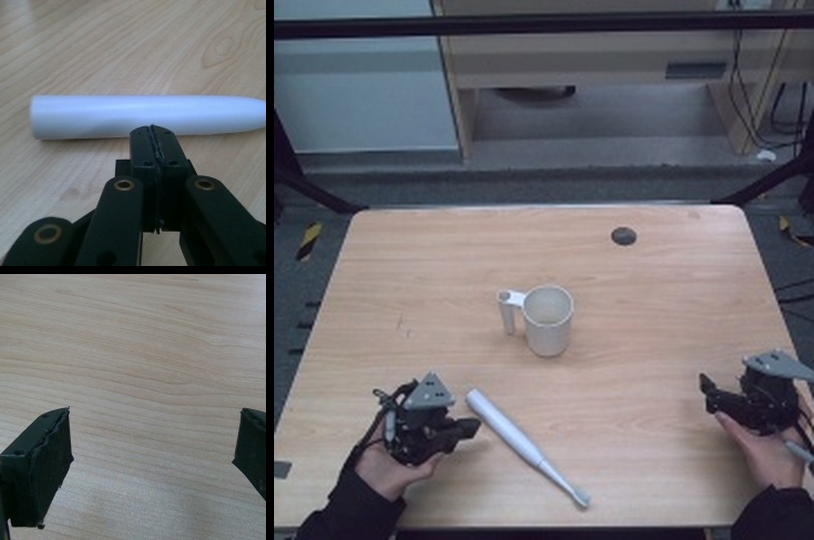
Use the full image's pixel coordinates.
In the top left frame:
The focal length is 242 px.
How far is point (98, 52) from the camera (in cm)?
17.7
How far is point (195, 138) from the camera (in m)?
0.158
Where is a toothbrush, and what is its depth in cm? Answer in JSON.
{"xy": [150, 115], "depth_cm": 14.1}
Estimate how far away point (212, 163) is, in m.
0.152
